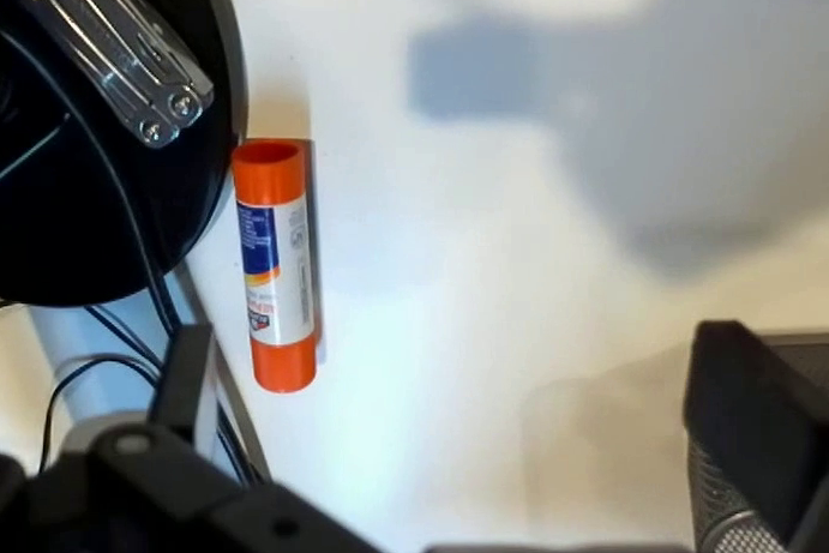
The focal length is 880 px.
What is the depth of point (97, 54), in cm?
29.4
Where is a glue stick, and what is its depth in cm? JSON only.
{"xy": [266, 158], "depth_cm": 31.8}
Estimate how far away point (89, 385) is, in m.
0.415
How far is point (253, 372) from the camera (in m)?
0.368
